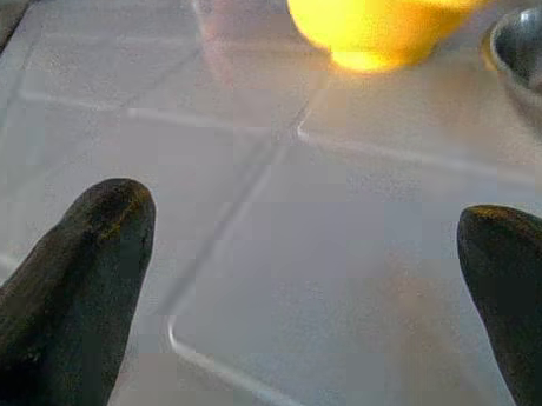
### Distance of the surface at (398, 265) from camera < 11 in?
yes

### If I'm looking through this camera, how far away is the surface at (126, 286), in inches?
3.4 in

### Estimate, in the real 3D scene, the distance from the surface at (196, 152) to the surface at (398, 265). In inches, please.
4.1 in

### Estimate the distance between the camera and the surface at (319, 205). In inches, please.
6.4 in

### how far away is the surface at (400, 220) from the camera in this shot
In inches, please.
5.9 in

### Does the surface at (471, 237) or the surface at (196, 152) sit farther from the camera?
the surface at (196, 152)

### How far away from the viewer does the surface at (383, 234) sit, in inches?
5.8 in

